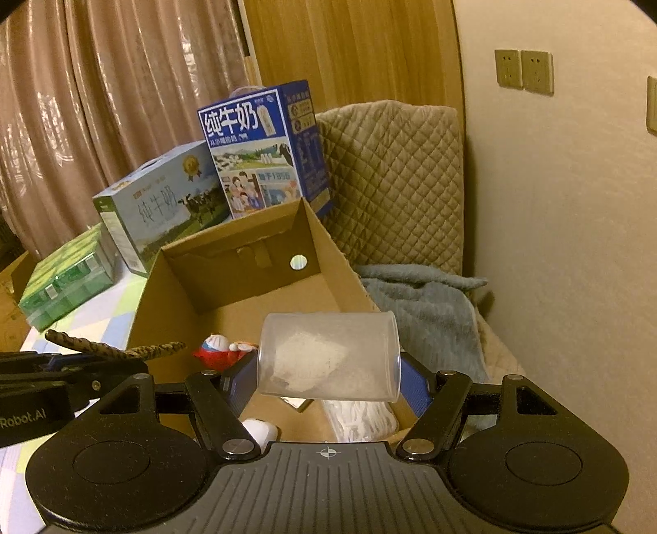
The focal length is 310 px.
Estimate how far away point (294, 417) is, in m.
0.30
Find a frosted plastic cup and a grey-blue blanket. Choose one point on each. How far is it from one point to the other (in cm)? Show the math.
Frosted plastic cup: at (329, 356), depth ≈ 13.3 cm
Grey-blue blanket: at (436, 321), depth ≈ 65.3 cm
Gap across the image ≈ 24.7 cm
Depth gap = 65.3 − 13.3 = 52.0 cm
Straight-line distance = √(gap across the image² + depth gap²) = √(24.7² + 52.0²) = 57.6 cm
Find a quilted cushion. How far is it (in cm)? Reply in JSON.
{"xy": [393, 158], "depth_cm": 65.6}
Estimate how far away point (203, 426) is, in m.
0.07
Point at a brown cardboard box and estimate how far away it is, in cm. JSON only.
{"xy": [217, 280], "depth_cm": 42.8}
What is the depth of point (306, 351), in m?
0.14
